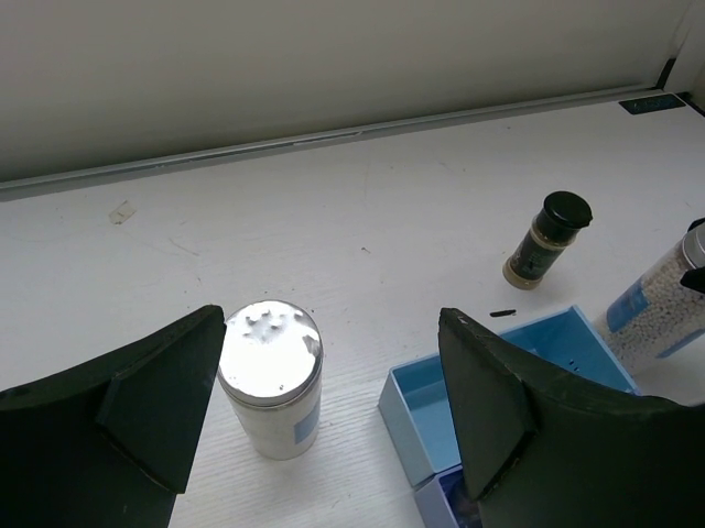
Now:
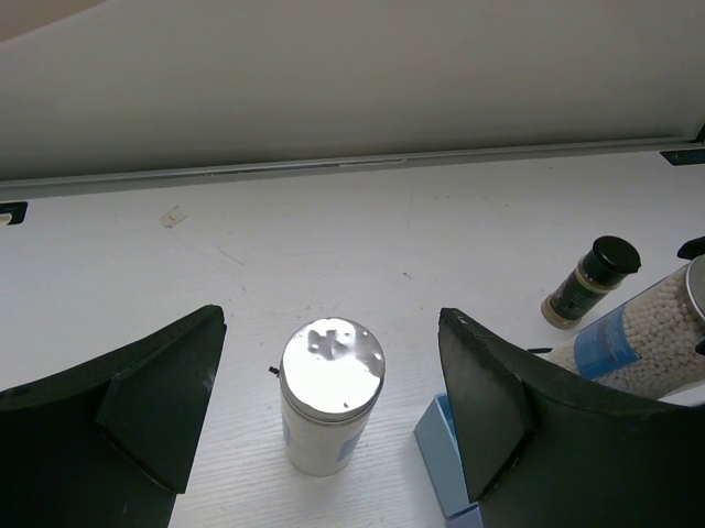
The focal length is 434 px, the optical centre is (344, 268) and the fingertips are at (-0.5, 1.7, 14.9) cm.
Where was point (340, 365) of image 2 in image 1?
[275, 348]
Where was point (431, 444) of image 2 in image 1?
[393, 417]
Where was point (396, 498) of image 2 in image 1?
[363, 473]
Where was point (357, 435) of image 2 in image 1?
[308, 415]
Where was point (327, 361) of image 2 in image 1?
[261, 345]
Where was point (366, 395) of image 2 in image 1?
[303, 376]
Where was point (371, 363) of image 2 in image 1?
[307, 343]
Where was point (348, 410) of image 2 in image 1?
[284, 393]
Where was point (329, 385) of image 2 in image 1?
[266, 368]
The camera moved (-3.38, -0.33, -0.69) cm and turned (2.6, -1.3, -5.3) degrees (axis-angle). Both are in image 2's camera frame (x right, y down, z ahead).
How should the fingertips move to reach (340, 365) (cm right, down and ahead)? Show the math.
Same point in image 1: (275, 348)
Lens distortion: small
Without the rotation = (275, 348) rotated by (-2.6, 1.3, 5.3) degrees = (276, 362)
Parallax in x = 276 - 340 = -64 px
Pixels from centre = 276 - 344 = -68 px
Depth = (focal length * move right - pixels from centre * move ahead) / parallax = (434 * (-3.38) - (-68) * (-0.69)) / (-64) = (-1466.92 - 46.92) / (-64) = -1513.84 / (-64) = 23.7 cm
Right of the camera = (x - centre x) * depth / focal length = (340 - 344) * 23.7 / 434 = -0.2 cm
Down from the camera = (y - centre y) * depth / focal length = (365 - 268) * 23.7 / 434 = 5.3 cm
Offset = (right, down, depth) - fingertips = (-0.2, 5.3, 23.7) - (-0.5, 1.7, 14.9) = (0.3, 3.6, 8.8) cm
Would the fingertips close on that exact spot? no
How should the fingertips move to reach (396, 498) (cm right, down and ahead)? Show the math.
Same point in image 1: (363, 473)
Lens distortion: small
Without the rotation = (363, 473) rotated by (-2.6, 1.3, 5.3) degrees = (353, 499)
Parallax in x = 353 - 396 = -43 px
Pixels from centre = 353 - 344 = 9 px
Depth = (focal length * move right - pixels from centre * move ahead) / parallax = (434 * (-3.38) - 9 * (-0.69)) / (-43) = (-1466.92 - (-6.21)) / (-43) = -1460.71 / (-43) = 34.0 cm
Right of the camera ≈ 4.1 cm
Down from the camera ≈ 18.3 cm
Offset = (right, down, depth) - fingertips = (4.1, 18.3, 34.0) - (-0.5, 1.7, 14.9) = (4.6, 16.6, 19.1) cm
Would the fingertips close on that exact spot? no
